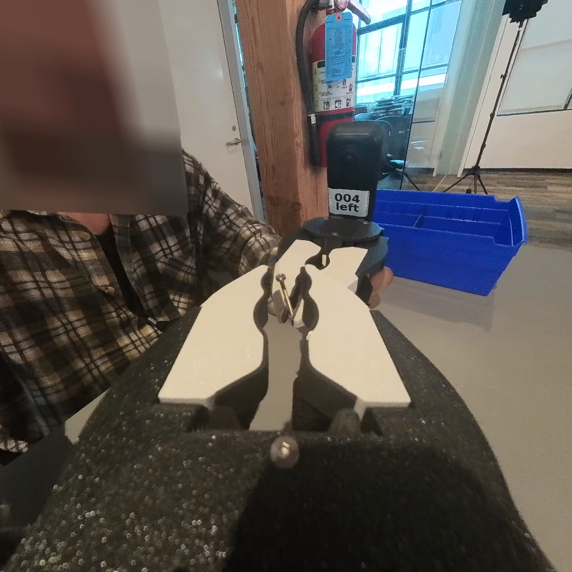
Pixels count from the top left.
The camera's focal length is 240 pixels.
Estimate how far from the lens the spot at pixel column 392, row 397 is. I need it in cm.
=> 6.4 cm.
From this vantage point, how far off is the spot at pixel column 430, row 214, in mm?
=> 533 mm.
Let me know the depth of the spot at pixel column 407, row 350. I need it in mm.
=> 78 mm.
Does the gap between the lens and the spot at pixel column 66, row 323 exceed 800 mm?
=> No.
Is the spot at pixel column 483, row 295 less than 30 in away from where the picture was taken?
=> Yes.
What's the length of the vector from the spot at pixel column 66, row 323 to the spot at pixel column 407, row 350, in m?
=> 0.421 m.
